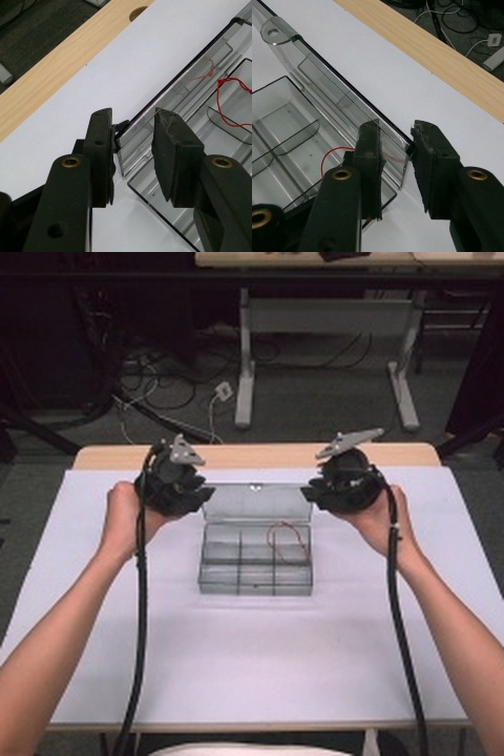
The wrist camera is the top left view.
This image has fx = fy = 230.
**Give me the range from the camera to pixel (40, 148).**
about 0.286 meters

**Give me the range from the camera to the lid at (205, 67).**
about 0.134 meters

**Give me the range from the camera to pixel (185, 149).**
about 0.078 meters

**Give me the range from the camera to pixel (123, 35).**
about 0.355 meters

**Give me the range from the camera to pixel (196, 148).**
about 0.078 meters

